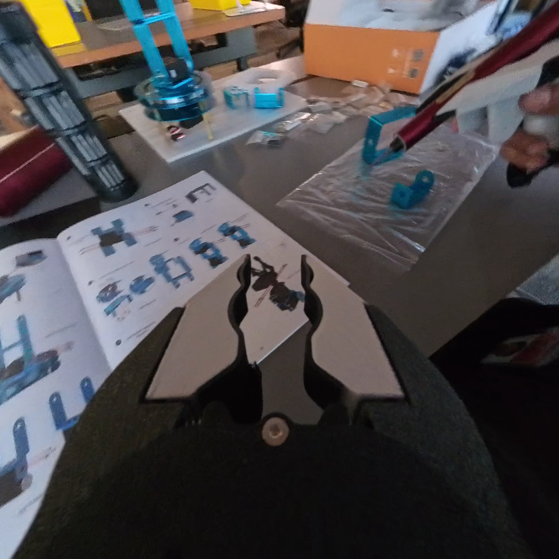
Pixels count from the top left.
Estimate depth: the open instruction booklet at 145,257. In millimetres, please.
About 264 millimetres.
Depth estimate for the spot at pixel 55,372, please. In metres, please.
About 0.188 metres.
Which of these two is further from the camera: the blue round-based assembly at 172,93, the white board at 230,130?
The white board, it's more distant.
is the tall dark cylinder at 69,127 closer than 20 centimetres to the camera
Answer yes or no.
no
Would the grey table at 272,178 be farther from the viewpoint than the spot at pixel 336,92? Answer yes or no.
no
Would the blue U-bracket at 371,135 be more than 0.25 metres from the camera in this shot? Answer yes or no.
yes
